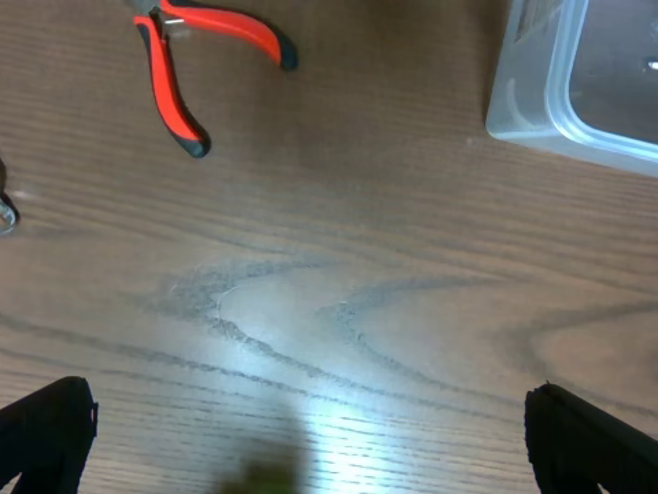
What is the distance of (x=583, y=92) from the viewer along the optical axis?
26.3 centimetres

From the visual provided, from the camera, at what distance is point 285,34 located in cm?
25.0

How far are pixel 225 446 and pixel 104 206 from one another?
16.8 cm

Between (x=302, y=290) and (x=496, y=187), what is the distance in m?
0.13

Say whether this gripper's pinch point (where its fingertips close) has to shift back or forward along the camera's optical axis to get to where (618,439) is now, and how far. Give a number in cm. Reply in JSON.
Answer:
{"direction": "back", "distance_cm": 2.5}

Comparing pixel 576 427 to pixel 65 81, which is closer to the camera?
pixel 576 427

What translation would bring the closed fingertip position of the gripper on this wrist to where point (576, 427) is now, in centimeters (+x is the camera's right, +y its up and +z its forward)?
(4.8, 0.2, -1.6)

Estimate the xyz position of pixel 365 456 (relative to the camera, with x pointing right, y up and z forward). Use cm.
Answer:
(2.3, -13.5, 28.8)

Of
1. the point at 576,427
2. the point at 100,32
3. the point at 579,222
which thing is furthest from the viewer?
the point at 579,222

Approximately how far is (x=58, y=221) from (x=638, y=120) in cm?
34.9

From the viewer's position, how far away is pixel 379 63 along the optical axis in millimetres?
255

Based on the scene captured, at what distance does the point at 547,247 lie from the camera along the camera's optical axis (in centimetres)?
27.5

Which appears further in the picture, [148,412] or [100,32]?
[148,412]

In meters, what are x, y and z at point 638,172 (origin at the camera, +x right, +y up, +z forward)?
(0.185, 0.045, 0.272)

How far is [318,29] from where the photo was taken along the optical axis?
251mm

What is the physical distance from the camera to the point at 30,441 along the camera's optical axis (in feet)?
0.24

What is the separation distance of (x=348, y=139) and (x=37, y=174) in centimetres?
18.4

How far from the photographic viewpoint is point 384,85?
0.844ft

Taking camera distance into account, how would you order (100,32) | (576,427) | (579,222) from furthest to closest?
1. (579,222)
2. (100,32)
3. (576,427)

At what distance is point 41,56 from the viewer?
245 millimetres

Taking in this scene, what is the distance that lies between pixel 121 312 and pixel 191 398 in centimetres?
7.0

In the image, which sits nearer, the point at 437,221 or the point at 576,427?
the point at 576,427

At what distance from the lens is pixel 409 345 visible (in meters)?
0.28

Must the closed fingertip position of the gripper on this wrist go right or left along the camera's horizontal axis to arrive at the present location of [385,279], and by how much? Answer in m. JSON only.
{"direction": "right", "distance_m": 0.039}

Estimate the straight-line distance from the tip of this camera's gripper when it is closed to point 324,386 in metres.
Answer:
0.19

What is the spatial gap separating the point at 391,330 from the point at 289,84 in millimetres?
158

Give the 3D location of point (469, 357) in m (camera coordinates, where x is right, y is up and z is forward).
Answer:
(0.088, -0.069, 0.282)
